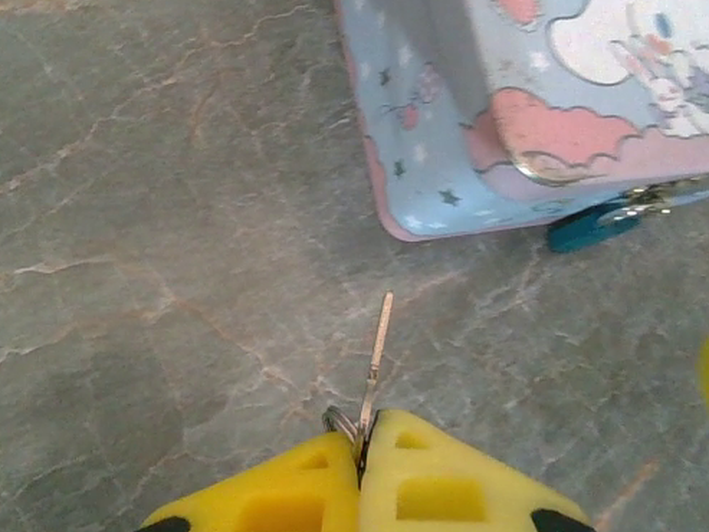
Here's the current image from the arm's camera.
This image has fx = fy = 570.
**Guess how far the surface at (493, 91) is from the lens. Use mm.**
134mm

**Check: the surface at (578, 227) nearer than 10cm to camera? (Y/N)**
N

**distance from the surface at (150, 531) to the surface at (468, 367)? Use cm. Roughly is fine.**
15cm

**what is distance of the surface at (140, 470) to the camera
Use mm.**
157mm

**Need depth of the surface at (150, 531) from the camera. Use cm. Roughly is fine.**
6cm

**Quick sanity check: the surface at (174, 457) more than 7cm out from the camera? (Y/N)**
Y

